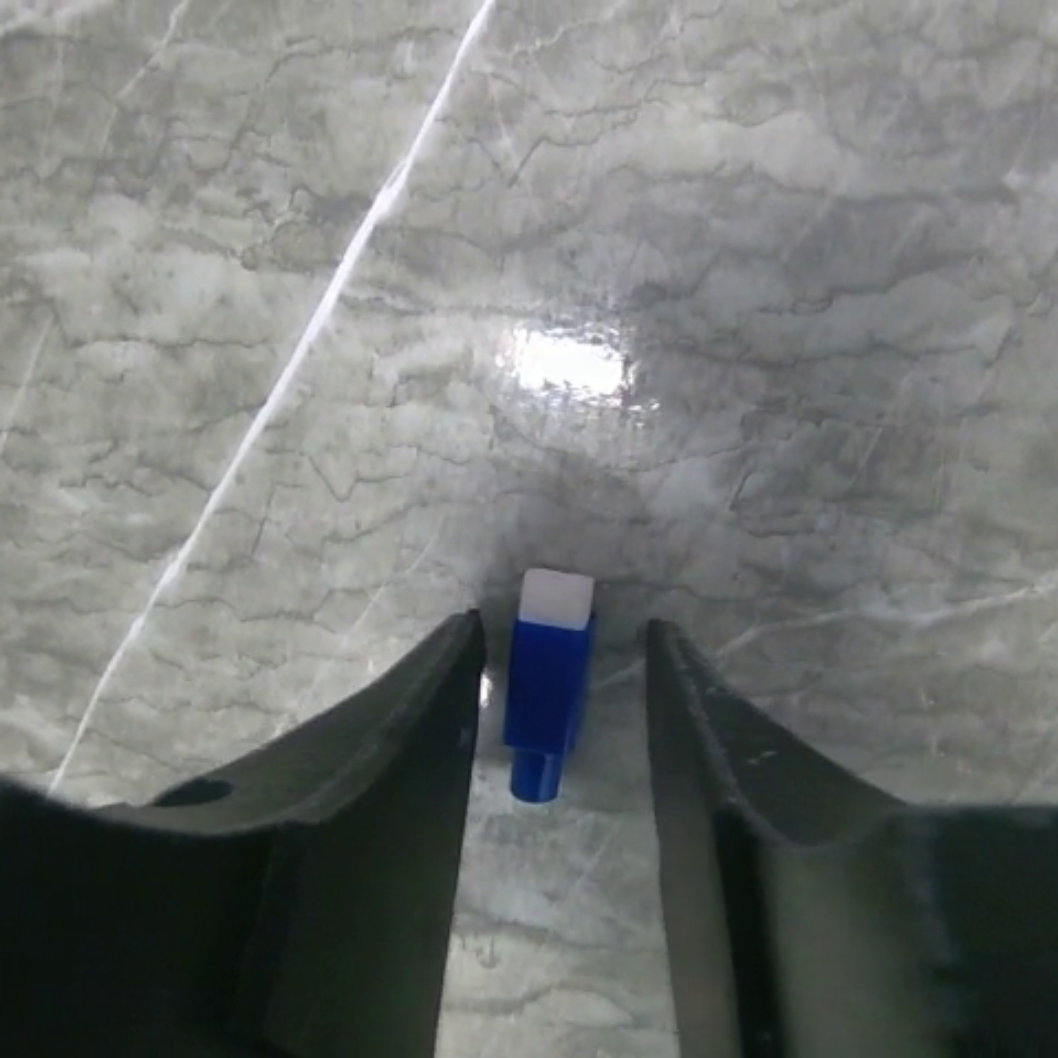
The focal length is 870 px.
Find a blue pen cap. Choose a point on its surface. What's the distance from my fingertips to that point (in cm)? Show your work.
Where the fingertips would meet: at (564, 637), depth ≈ 14.9 cm
Blue pen cap: at (547, 679), depth ≈ 14.5 cm
Ahead = object depth − fingertip depth = 14.5 − 14.9 = -0.4 cm
Right of the fingertips ≈ -0.3 cm
Down from the fingertips ≈ 0.7 cm
Straight-line distance = √(ahead² + right² + down²) = √((-0.4)² + (-0.3)² + 0.7²) = 0.9 cm
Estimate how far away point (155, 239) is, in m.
0.151
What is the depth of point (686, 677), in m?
0.112
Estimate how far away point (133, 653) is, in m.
0.166
